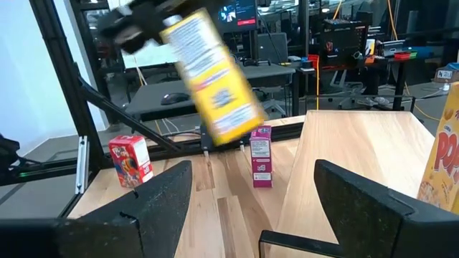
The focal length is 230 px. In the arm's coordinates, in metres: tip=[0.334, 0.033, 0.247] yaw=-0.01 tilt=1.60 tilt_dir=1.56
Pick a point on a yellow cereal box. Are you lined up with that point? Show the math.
Yellow cereal box: pixel (439, 189)
Spot straight below the gripper: below the image
Gap right in the image: about 0.140 m
Gap up in the image: about 0.055 m
Image right, in the arm's axes = (cos(yaw), sin(yaw)) = (cos(-0.01), sin(-0.01)) = (1.000, -0.010)
Image up, in the arm's axes = (-sin(yaw), cos(yaw)) = (0.010, 1.000)
Move = gap right * image right + gap up * image up = 0.140 * (1.000, -0.010) + 0.055 * (0.010, 1.000) = (0.141, 0.054) m
New position = tip + move = (0.334, 0.033) + (0.141, 0.054) = (0.475, 0.087) m
Length of the move = sqrt(0.141^2 + 0.054^2) = 0.151 m
Lined up (within 0.02 m)? 0.151 >= 0.02, so no
